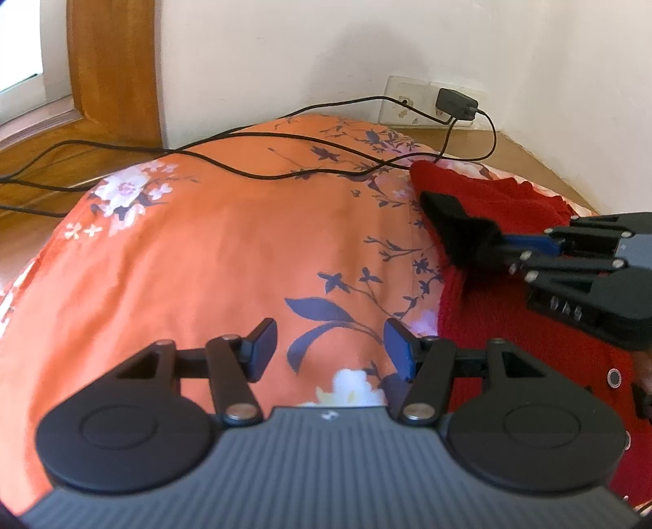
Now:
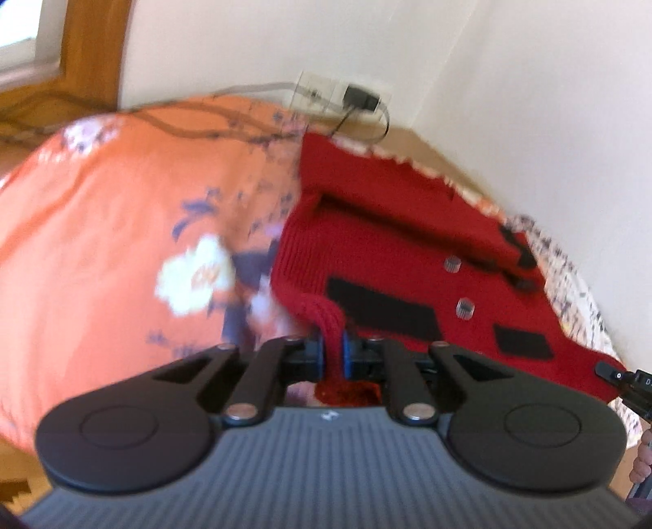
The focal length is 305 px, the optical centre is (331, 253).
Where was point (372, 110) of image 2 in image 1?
[472, 120]
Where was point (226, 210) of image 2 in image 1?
[359, 310]
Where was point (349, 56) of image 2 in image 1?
[437, 56]
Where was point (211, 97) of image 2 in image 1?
[284, 120]
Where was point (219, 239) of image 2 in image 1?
[363, 368]
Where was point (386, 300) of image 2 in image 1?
hidden
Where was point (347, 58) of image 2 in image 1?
[435, 59]
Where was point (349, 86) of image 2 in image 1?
[441, 91]
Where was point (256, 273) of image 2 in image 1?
hidden
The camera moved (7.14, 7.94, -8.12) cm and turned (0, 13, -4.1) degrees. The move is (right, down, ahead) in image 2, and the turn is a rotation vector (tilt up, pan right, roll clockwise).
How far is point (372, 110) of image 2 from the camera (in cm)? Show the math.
Match in image 1: (472, 120)
Lens distortion: too large to triangulate
Depth by eye ≈ 58.8 cm
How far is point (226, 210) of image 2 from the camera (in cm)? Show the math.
Match in image 1: (359, 310)
Lens distortion: small
Without the rotation = (359, 310) rotated by (0, -13, 4.1) degrees = (285, 310)
Parallax in y = 310 - 210 = 100 px
Pixels from centre = 310 - 253 = 57 px
Depth = (focal length · move down - pixels from centre · move ahead) / parallax = (305 · 7.94 - 57 · (-8.12)) / 100 = (2421.7 - (-462.84)) / 100 = 2884.54 / 100 = 28.8 cm
